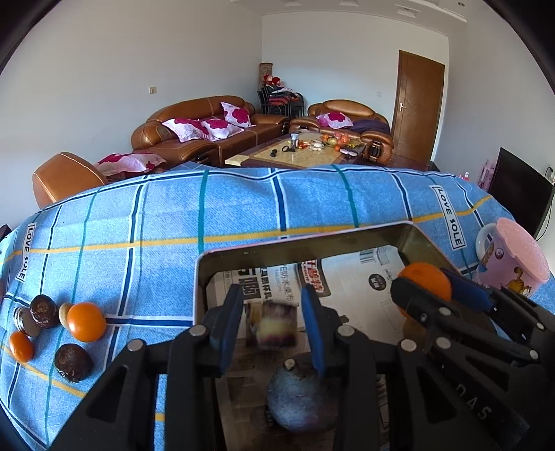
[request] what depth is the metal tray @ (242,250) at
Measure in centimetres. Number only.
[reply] 15.6
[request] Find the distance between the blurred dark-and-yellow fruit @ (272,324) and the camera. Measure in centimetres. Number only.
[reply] 14.2
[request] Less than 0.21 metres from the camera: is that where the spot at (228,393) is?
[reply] yes
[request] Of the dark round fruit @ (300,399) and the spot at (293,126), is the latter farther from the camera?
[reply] yes
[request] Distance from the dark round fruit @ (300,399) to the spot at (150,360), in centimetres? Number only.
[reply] 6.6
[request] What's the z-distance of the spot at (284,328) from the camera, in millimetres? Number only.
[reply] 140
